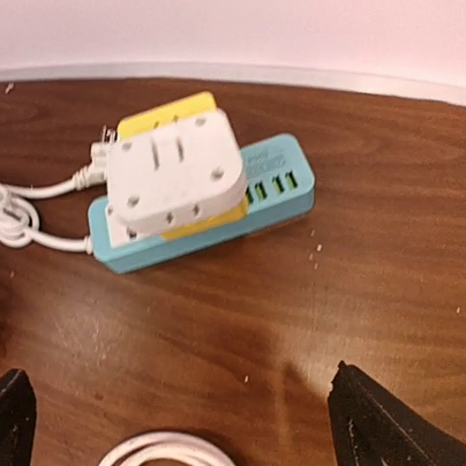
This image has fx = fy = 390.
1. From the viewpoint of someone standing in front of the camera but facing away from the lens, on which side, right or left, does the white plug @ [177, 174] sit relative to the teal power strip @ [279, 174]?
left
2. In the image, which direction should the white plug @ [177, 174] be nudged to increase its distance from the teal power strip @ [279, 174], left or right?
left
